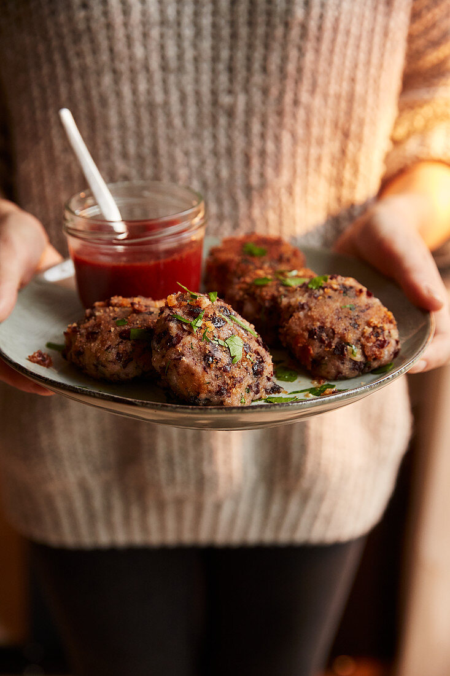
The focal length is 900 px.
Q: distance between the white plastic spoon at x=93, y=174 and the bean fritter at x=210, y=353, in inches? Around 6.2 inches.
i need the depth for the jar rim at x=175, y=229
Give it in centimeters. It's roughly 53.8 centimeters from the lens.
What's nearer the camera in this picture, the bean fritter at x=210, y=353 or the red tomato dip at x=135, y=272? The closer one is the bean fritter.
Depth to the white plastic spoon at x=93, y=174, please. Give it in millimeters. 551 millimeters from the camera.
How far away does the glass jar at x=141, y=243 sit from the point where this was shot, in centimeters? Around 53.0 centimeters.
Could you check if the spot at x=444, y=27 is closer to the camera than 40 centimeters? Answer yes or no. no
